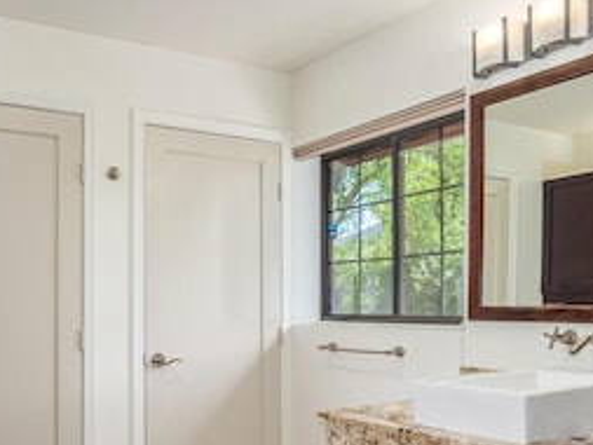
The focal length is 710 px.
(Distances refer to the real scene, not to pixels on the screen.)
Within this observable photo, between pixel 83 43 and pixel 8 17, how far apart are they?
0.35 metres

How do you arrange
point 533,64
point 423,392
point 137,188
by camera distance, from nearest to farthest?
1. point 423,392
2. point 533,64
3. point 137,188

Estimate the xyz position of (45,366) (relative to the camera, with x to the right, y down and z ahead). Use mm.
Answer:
(-1137, 654, 3087)

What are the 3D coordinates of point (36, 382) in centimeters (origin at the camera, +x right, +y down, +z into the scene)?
(-117, 72, 306)

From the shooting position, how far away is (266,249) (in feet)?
12.4

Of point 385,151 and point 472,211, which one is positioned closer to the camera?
point 472,211

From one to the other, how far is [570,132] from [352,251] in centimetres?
140

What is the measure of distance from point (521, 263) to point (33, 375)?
2.09 metres

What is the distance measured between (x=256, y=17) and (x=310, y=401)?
6.18ft

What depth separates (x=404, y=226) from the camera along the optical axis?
3347mm

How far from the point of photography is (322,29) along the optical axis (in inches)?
132

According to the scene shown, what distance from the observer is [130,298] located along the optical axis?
333cm

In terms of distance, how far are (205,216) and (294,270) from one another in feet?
1.86

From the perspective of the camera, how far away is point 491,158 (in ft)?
9.23

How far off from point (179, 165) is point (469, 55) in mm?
1460

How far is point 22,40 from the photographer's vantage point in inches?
125

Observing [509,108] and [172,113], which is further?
[172,113]

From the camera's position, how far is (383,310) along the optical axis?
340 centimetres

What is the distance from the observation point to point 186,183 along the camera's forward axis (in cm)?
357

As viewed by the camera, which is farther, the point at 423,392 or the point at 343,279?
the point at 343,279

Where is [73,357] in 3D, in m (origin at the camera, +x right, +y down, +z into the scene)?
(-1.03, 0.62, 3.16)

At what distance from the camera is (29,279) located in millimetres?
3088

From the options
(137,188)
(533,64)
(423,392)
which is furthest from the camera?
(137,188)
